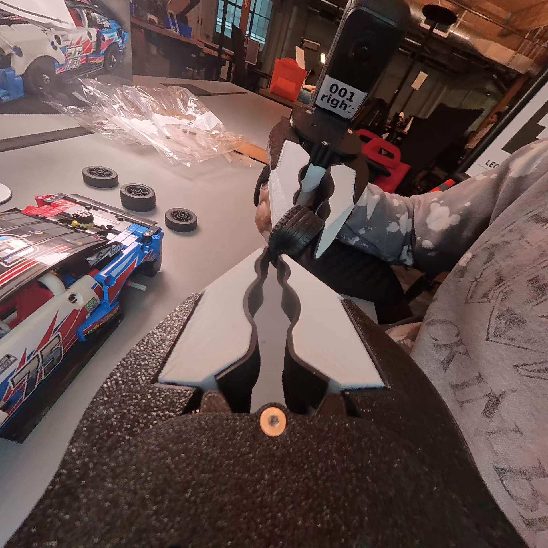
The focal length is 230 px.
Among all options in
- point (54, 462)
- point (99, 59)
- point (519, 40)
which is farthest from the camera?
point (519, 40)

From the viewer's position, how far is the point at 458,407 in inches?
7.07

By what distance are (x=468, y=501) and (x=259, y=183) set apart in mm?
222

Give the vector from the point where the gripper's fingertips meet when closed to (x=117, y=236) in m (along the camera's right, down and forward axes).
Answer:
(-0.148, -0.021, 0.064)

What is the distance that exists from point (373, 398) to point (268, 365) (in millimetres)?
175

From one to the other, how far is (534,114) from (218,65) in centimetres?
444.8

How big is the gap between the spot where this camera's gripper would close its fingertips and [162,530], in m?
0.13

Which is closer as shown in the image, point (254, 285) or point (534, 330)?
point (254, 285)

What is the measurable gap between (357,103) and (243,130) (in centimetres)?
62.4

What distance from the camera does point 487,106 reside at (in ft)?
15.26

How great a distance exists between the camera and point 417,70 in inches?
185.66

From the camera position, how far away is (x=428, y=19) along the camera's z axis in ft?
8.91

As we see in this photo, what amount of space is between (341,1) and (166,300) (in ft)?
22.92

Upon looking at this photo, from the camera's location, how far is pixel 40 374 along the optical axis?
150 millimetres

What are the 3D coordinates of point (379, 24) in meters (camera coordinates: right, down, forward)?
(0.070, -0.165, 0.152)

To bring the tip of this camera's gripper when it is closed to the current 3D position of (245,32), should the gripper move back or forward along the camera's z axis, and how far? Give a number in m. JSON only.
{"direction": "forward", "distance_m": 4.383}

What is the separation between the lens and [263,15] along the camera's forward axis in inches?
182.82

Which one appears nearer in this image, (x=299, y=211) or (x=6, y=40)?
(x=299, y=211)

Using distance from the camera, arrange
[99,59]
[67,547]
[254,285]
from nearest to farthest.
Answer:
[67,547] < [254,285] < [99,59]

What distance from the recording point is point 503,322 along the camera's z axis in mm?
181

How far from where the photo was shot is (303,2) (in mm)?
4608

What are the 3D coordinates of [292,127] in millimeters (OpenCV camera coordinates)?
(16, -130, 203)

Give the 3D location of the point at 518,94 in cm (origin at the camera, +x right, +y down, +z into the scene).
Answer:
(51.3, -37.6, 48.3)

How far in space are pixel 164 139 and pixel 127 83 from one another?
9.47 inches

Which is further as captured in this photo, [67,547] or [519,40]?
[519,40]

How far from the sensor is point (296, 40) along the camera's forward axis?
485.0 cm

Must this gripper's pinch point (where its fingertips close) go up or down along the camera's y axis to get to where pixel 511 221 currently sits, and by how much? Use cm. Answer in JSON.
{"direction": "up", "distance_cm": 3.6}
